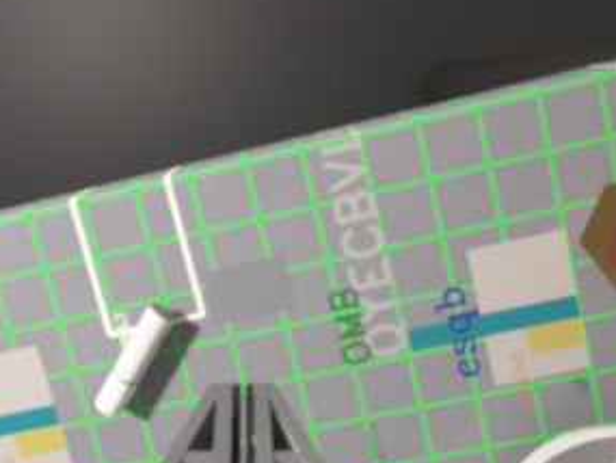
Operator: Given 50 centimetres, is the battery at (x=135, y=360) nearer the camera than that?
Robot: Yes.
Operator: Is the spot at pixel (x=61, y=150) less than 82 centimetres out from the lens?
Robot: No.
Operator: What's the 3D distance the battery at (x=135, y=360) to the spot at pixel (x=85, y=167) (centimetres)?
Robot: About 100.5 centimetres.
Operator: Please determine how far apart the spot at pixel (x=606, y=35) and the spot at pixel (x=154, y=288) are. Answer in centimetres.
Robot: About 111.3 centimetres.
Operator: In this image, is the spot at pixel (x=232, y=308) over 40 centimetres away from the camera?
Robot: No.
Operator: From the camera's viewpoint, is the spot at pixel (x=81, y=258) closer in than the spot at pixel (x=606, y=35)?
Robot: Yes.
Operator: Check whether the spot at pixel (x=85, y=167) lies at a greater depth than the spot at pixel (x=154, y=288).
Robot: Yes.
